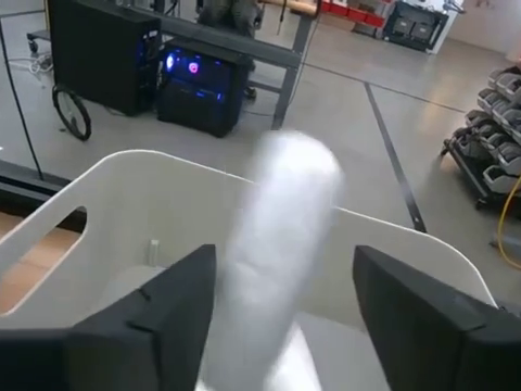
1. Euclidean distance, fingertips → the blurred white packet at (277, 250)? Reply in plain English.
The blurred white packet at (277, 250) sits 0.5 cm from the gripper's fingertips.
